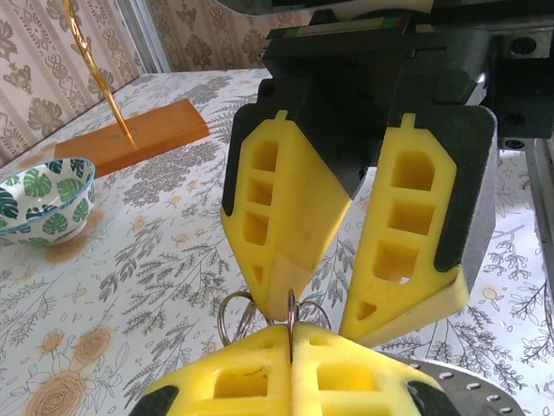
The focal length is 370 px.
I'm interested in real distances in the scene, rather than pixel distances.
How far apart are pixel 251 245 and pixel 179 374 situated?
54 mm

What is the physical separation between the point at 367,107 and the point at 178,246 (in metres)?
0.27

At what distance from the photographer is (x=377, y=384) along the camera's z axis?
6.4cm

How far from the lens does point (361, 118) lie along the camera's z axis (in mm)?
136

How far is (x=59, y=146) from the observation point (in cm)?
54.6

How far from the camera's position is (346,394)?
0.200 feet

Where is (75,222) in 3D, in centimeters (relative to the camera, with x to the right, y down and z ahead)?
(-20.4, 1.4, 37.3)

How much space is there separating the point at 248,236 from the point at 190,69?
0.80 m

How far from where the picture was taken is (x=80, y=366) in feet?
0.89

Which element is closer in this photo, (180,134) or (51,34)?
(180,134)

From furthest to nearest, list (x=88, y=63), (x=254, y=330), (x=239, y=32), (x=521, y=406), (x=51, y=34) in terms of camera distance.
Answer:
(x=239, y=32), (x=51, y=34), (x=88, y=63), (x=254, y=330), (x=521, y=406)

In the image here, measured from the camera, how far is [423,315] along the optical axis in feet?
0.31

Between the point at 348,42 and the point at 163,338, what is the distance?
249 mm

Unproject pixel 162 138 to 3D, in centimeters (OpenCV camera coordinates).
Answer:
(-15.6, -9.5, 50.4)

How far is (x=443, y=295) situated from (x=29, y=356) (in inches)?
12.74

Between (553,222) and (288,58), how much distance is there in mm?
286

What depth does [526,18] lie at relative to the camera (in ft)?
0.30

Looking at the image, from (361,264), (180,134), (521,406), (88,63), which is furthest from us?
(180,134)

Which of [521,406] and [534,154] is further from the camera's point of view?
[534,154]

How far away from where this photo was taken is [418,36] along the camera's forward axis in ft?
0.32

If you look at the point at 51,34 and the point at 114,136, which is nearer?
the point at 114,136

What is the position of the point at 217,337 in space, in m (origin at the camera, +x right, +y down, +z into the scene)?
(-0.044, 0.095, 0.269)

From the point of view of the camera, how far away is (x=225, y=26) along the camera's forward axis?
2.389 feet
